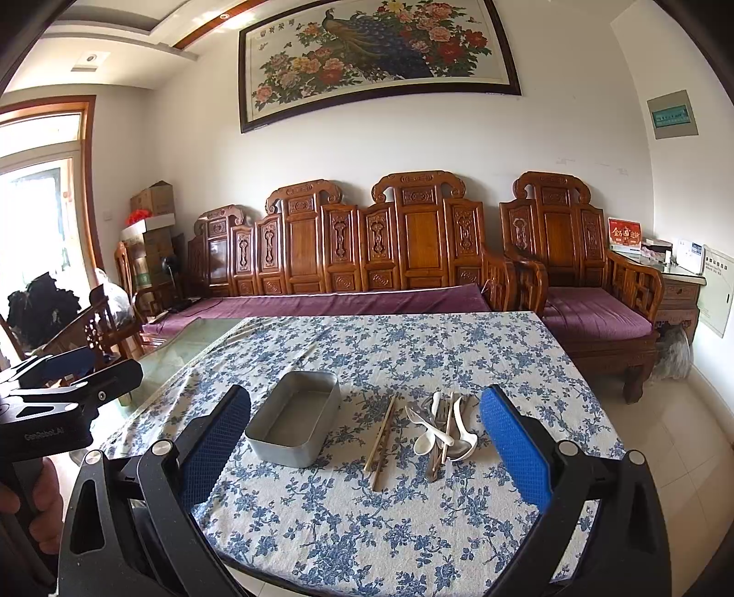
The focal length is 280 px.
Tell me how far into the scene point (480,249) sits, measured from the camera. Tell me briefly. Answer: 141 centimeters from the camera.
Taking point (418,230) as the reference, how far behind it is point (197,197) in depth? Answer in a sentence. Answer: I'd say 32 centimeters.
What's the depth of point (362,449) in this frame? Answer in a sentence. Answer: That's 43 centimeters.
How far back from the lens is point (187,183)? Answer in a sentence. Answer: That's 178 centimeters.
Please give distance of point (362,449) from point (197,197). Tell me briefly. Answer: Around 219 centimeters, point to point.
Point (436,87) is how far from point (442,105)? Tell me briefly. Answer: ~12 centimeters
